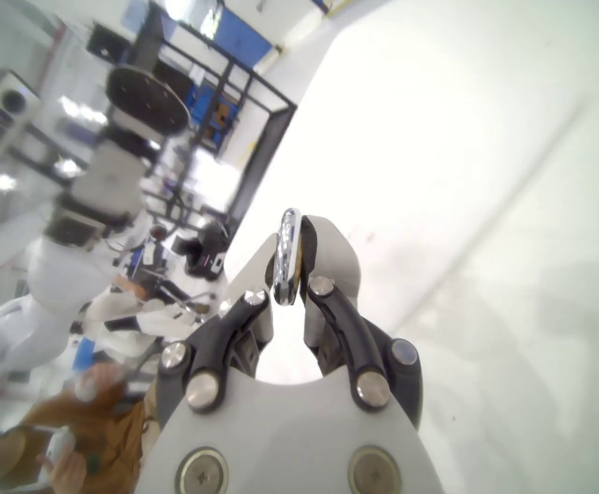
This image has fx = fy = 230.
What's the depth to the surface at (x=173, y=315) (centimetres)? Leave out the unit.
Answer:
169
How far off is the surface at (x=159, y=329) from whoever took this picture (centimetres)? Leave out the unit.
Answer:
156
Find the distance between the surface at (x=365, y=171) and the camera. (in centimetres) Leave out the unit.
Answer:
26
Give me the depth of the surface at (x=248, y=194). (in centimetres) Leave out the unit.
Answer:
127
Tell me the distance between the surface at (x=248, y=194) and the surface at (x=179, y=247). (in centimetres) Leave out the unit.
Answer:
122
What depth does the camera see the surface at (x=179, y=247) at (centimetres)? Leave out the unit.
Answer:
211
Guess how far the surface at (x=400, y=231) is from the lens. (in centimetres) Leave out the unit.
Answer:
20
